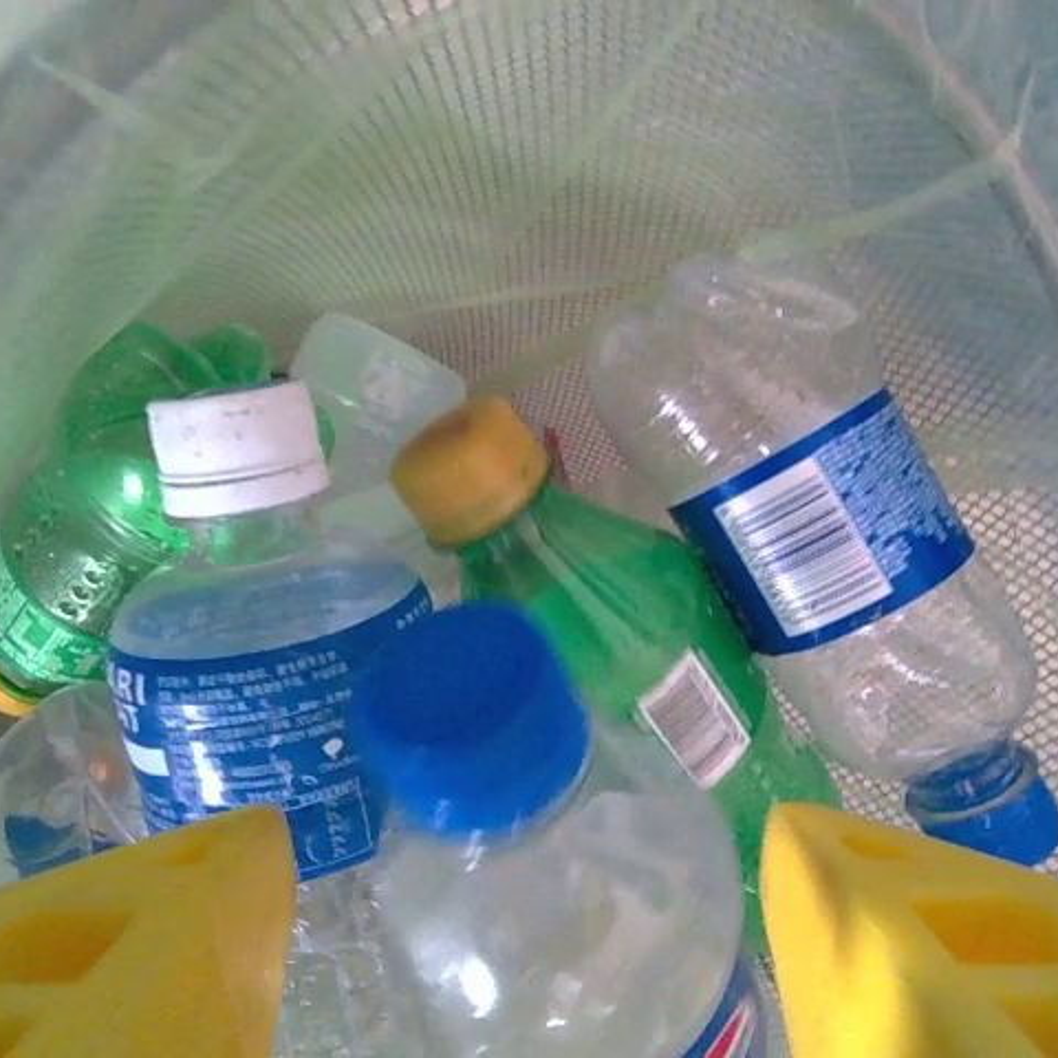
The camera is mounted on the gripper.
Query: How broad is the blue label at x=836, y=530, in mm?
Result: My estimate is 50mm.
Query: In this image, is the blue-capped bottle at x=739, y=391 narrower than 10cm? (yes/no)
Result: yes
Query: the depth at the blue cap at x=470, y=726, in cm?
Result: It's roughly 11.9cm from the lens.
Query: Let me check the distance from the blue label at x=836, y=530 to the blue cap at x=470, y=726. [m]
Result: Around 0.098m.
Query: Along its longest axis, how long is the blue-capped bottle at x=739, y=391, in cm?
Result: Looks like 15.8cm.
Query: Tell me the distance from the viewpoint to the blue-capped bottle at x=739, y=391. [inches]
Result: Roughly 7.4in from the viewpoint.
